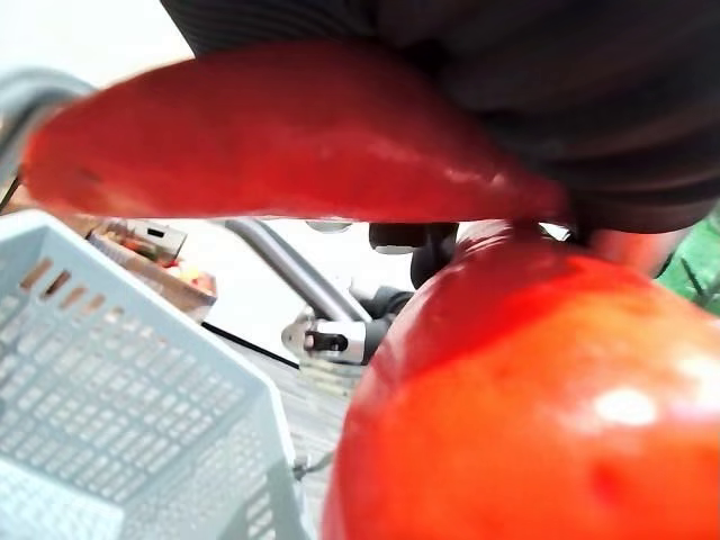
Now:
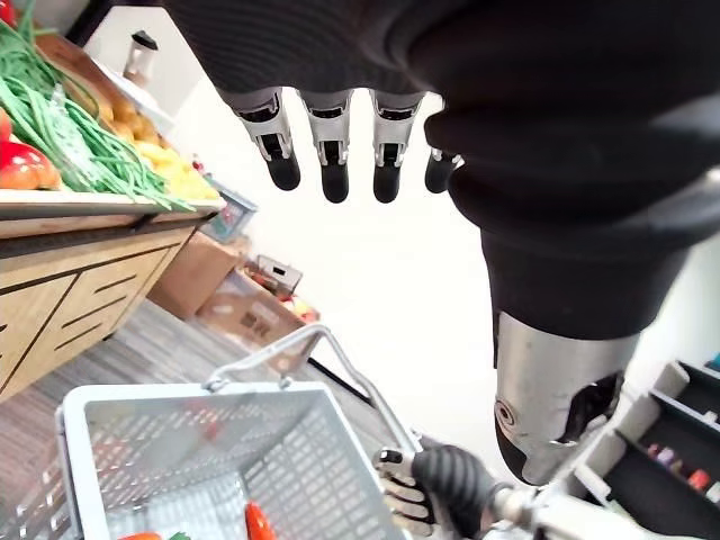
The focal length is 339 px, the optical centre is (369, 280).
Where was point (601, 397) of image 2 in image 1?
moved
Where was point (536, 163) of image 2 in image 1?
on the gripper
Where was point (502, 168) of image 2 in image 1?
on the gripper
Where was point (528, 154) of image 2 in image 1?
on the gripper
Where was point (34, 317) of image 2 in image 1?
out of view
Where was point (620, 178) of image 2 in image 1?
on the gripper
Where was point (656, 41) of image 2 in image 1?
on the gripper
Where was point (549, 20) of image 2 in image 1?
on the gripper
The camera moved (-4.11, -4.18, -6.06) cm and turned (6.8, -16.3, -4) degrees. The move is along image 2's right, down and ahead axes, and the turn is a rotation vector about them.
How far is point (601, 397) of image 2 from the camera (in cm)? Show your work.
In image 1: it moved, so can't triangulate
Depth ~ 12.0 cm
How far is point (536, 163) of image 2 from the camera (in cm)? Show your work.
In image 1: it moves with the camera, so can't triangulate
Depth ~ 6.1 cm
